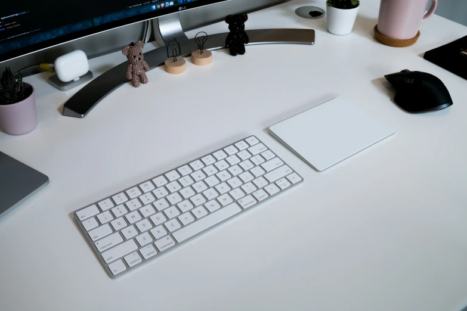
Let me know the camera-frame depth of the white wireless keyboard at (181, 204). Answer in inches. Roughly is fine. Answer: The white wireless keyboard at (181, 204) sits about 33 inches away.
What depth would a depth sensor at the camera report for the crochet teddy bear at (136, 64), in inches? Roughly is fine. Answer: About 40 inches.
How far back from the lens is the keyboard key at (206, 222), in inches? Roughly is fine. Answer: It's roughly 33 inches from the lens.
